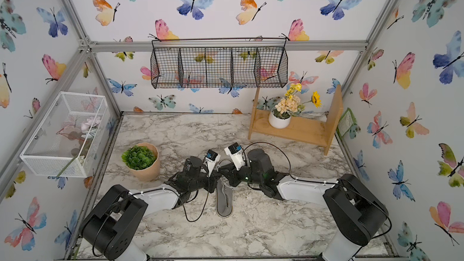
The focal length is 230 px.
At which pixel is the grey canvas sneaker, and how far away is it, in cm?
(224, 194), 89.2 cm
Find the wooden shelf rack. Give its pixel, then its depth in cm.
(320, 130), 106.5 cm
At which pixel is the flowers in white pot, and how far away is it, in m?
(291, 105), 0.924 m
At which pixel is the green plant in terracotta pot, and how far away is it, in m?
(143, 159), 0.905 m
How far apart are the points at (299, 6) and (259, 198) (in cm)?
76.7
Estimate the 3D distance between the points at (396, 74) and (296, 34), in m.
0.399
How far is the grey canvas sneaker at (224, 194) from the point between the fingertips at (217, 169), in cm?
10.2
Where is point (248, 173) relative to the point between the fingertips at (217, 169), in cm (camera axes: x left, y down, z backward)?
-10.3, -0.5, 10.3
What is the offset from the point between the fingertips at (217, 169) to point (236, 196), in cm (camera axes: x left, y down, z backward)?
-7.9, 11.8, -5.7
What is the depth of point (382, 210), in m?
0.487
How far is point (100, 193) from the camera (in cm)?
94.4
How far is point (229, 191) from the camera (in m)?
0.898
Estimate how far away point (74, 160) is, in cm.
60.1
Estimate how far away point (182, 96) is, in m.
1.181
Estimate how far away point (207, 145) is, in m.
1.102
